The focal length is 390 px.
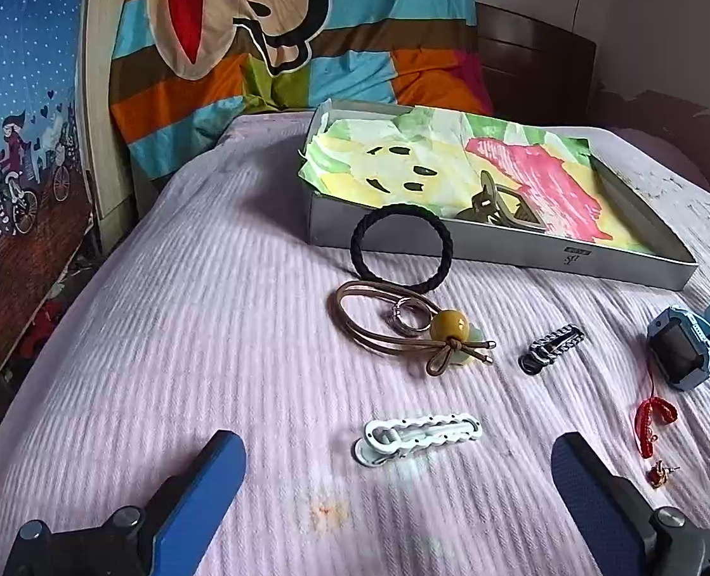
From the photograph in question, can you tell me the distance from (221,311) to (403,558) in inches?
4.75

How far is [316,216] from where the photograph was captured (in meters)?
0.231

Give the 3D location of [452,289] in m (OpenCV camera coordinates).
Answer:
(0.055, 0.001, 0.218)

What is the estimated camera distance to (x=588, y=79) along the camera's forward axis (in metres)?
1.418

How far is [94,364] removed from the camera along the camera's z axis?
0.429ft

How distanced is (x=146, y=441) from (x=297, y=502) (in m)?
0.054

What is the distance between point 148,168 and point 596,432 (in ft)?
4.500

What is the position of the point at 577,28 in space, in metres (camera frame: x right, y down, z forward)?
(0.969, -1.251, 1.298)

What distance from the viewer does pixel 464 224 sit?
0.226 metres

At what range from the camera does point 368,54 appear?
117.3 cm

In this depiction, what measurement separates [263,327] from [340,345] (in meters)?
0.034

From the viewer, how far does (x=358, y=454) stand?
12.6 cm

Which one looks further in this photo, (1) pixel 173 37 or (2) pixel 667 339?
(1) pixel 173 37

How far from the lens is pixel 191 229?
0.736 ft

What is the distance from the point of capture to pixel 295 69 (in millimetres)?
1139

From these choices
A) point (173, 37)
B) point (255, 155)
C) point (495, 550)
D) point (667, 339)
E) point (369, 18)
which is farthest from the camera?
point (369, 18)

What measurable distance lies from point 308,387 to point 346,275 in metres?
0.081

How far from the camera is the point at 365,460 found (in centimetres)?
12.5

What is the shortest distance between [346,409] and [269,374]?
3.2cm

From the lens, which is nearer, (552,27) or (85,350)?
(85,350)

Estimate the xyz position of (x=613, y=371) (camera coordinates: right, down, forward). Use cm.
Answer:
(15.0, 4.6, 18.8)

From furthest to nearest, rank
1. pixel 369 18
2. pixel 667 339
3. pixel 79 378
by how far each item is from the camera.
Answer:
1. pixel 369 18
2. pixel 667 339
3. pixel 79 378

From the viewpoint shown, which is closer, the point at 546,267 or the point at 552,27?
the point at 546,267
